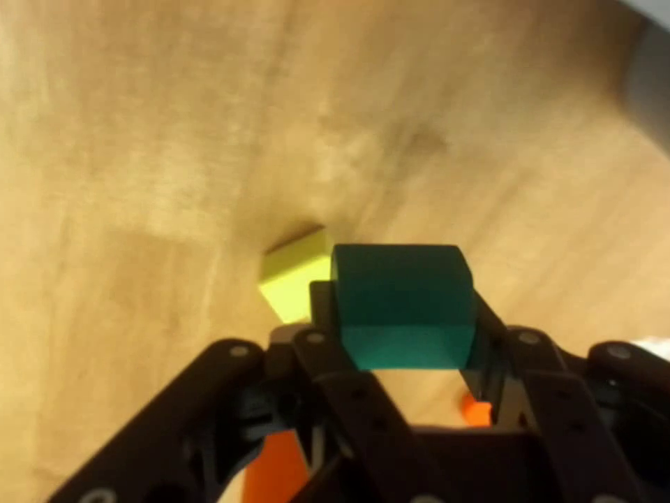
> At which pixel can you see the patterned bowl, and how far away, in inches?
no patterned bowl in this image
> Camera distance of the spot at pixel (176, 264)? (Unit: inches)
roughly 9.5 inches
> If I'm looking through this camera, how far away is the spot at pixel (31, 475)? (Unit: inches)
roughly 12.8 inches
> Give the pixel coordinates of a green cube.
(403, 342)
